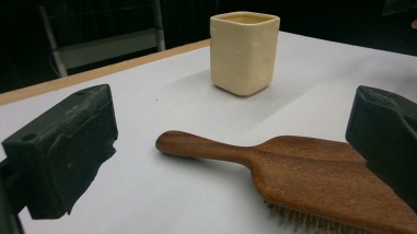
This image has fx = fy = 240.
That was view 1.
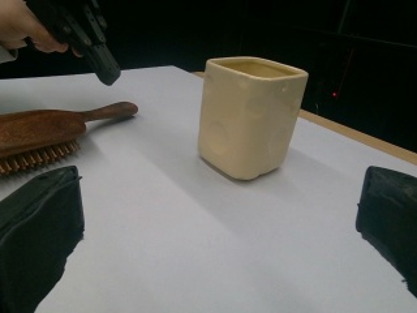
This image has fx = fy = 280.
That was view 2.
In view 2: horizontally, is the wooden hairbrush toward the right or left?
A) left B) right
A
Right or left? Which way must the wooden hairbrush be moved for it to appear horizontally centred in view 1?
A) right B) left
B
